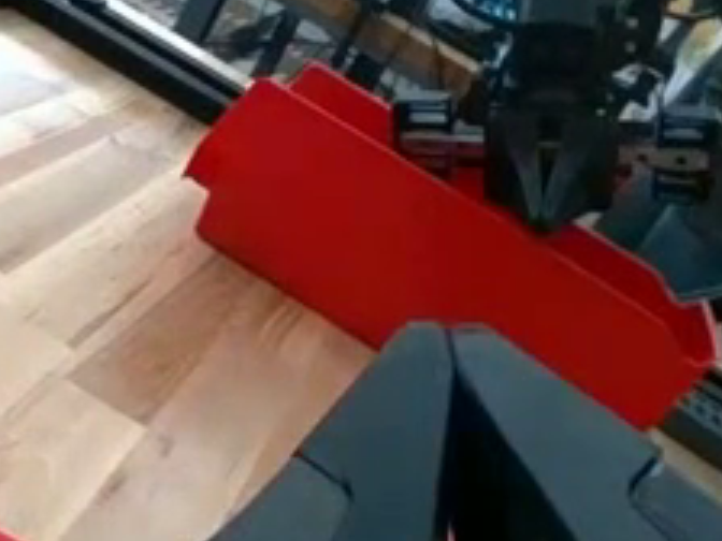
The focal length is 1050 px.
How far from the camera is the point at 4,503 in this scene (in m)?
0.35

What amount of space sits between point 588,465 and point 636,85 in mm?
537

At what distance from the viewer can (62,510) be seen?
36.0 centimetres

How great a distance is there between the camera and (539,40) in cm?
56.6

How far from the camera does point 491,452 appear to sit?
0.08 metres

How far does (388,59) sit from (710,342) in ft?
4.29

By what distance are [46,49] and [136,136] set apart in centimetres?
11.0

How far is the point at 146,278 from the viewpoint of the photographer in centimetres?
52.2

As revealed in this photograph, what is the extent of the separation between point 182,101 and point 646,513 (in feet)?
2.41

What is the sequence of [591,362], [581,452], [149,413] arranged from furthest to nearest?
[591,362]
[149,413]
[581,452]

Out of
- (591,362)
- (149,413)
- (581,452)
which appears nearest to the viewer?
(581,452)

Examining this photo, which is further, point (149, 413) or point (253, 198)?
point (253, 198)

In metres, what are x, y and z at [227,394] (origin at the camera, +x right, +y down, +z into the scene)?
(-0.060, 0.055, 0.472)

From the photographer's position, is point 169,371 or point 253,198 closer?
point 169,371

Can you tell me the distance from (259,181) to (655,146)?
0.22 m

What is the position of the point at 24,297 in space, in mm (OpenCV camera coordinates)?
(-146, 11, 453)

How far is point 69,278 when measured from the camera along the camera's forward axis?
0.49m

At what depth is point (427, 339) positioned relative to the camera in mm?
100

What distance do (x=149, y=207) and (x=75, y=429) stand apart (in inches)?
8.55

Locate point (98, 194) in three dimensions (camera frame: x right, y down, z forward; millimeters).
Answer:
(-145, -42, 575)

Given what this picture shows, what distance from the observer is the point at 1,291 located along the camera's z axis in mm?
449

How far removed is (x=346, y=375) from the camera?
1.800 feet
